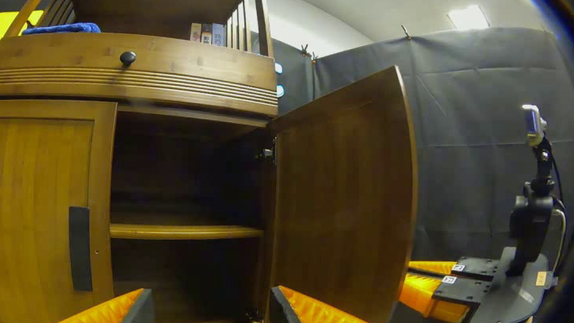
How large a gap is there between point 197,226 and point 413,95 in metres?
1.206

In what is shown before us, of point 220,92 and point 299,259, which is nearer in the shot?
point 299,259

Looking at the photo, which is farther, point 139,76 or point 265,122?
point 265,122

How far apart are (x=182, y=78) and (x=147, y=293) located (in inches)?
14.86

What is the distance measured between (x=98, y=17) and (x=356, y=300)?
116.7 cm

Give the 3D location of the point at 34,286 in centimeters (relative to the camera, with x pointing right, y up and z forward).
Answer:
(-37.3, -23.1, 19.9)

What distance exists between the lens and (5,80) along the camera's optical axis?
19.5 cm

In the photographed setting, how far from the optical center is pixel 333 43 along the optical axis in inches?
79.59

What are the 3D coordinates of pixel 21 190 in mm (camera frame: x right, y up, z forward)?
(-375, -46, 214)

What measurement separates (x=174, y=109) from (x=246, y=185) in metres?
0.245

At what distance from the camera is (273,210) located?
43.0 cm

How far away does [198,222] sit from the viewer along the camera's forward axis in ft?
1.517

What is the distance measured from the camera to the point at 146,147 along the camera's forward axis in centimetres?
63.2

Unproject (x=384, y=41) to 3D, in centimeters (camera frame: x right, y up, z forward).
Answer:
(61.6, 75.2, 124.0)

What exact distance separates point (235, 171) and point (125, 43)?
1.353 ft

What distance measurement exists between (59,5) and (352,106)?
869 millimetres

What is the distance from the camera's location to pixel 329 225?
33.3 cm

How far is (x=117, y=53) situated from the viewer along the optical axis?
0.321m

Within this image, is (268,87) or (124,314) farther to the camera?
(268,87)

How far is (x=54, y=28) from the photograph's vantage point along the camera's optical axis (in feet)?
0.935

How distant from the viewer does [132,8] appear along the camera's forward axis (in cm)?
63.4
